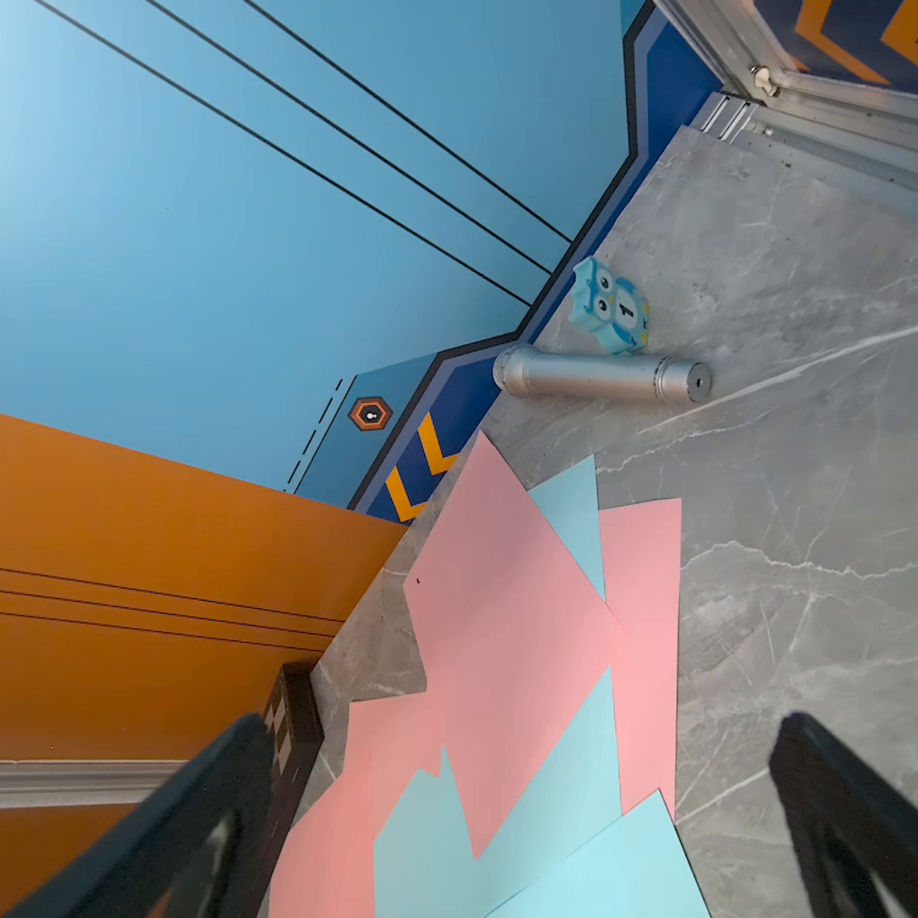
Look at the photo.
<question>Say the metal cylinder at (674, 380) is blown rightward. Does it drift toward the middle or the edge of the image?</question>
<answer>the edge</answer>
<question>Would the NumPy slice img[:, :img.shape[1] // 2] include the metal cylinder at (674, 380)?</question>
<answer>no</answer>
